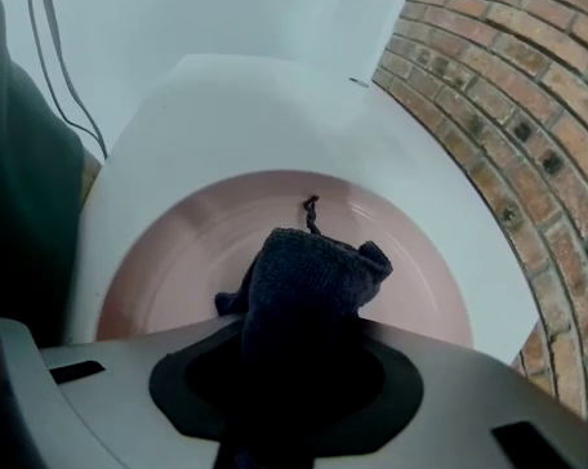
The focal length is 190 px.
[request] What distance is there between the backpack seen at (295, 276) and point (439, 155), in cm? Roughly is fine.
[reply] Backpack not visible.
[request] How far away from the viewer does point (159, 183) sit, in cm? Roughly is fine.
[reply] 16
[request] How much distance separates the camera from the dark blue knitted cloth seen at (311, 275), in cm? Roughly is fine.
[reply] 8
